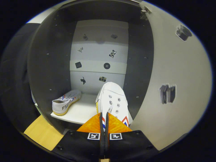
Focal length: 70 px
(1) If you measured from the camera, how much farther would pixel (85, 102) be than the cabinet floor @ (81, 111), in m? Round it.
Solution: ~0.08 metres.
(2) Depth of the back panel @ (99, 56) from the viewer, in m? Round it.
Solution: ~0.40 metres.
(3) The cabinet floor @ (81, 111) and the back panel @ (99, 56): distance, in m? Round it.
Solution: ~0.34 metres.
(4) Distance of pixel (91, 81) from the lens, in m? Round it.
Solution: ~0.44 metres.
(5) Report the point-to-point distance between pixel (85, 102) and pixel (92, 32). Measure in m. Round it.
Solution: ~0.46 metres.
